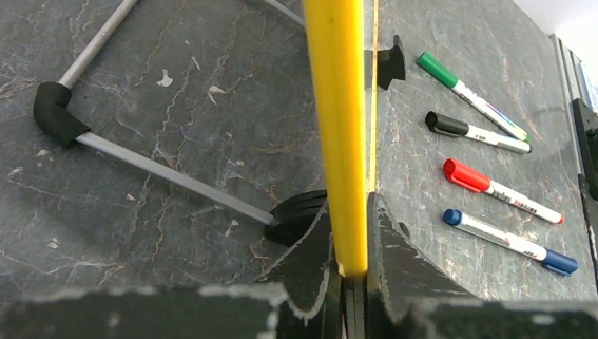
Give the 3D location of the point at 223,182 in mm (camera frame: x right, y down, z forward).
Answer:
(-33, 5, 212)

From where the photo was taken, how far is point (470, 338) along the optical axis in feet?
0.100

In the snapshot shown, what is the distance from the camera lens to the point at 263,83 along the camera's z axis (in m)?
0.257

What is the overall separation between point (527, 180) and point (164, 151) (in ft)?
1.044

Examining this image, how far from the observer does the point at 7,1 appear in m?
0.199

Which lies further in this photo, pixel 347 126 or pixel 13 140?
pixel 13 140

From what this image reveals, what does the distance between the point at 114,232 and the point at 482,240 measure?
0.228m

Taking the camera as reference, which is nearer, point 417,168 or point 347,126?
point 347,126

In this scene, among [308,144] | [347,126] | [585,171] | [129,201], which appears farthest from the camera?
[585,171]

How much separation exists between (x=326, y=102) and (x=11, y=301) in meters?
0.136

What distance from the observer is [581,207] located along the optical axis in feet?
1.393

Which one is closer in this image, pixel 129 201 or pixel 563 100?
pixel 129 201

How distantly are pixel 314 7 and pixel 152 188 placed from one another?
0.156 m

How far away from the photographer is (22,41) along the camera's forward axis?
0.636 ft

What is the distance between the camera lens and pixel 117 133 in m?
0.196

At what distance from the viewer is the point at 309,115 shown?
0.266m

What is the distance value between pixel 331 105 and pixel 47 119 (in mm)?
152

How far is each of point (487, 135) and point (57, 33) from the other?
304 mm

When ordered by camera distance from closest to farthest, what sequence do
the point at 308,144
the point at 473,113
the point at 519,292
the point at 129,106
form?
the point at 129,106, the point at 308,144, the point at 519,292, the point at 473,113

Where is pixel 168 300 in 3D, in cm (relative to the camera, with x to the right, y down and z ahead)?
(-0.9, 0.9, 3.4)

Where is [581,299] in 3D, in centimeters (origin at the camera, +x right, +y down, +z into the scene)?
(22.4, 10.4, 33.9)

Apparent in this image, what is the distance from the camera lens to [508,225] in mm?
329

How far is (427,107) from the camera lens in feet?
1.144
